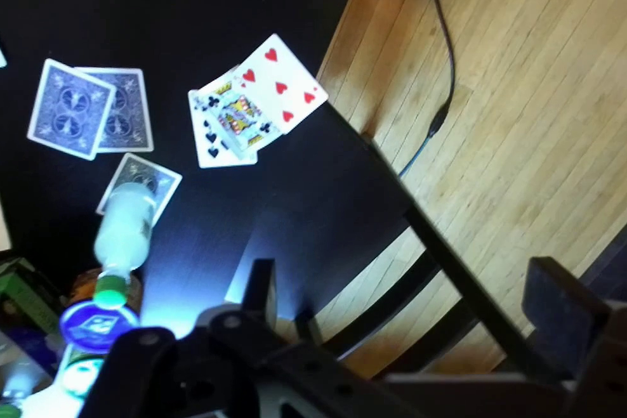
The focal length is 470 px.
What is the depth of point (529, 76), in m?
1.451
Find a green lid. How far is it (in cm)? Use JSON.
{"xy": [111, 284], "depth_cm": 39.8}
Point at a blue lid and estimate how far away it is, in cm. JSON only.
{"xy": [94, 325], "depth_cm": 53.7}
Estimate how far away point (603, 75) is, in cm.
149.7
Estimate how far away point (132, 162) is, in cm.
50.7
